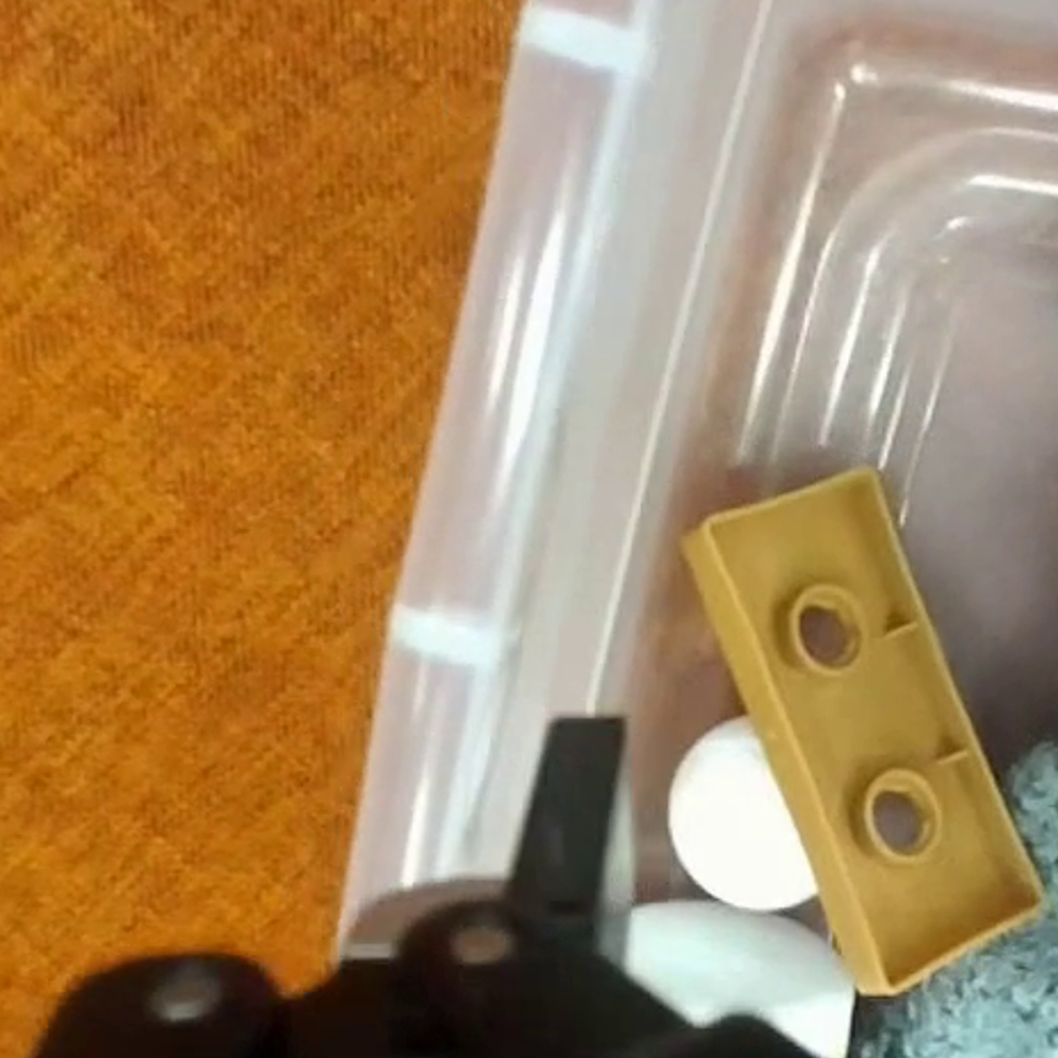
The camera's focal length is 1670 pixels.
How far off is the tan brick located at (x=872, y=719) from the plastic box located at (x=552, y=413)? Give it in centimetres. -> approximately 12.2 cm
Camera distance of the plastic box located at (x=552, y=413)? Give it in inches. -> approximately 7.7 in
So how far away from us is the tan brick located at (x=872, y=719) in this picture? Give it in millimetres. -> approximately 301 mm
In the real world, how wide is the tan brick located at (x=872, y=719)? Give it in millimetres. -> approximately 38 mm
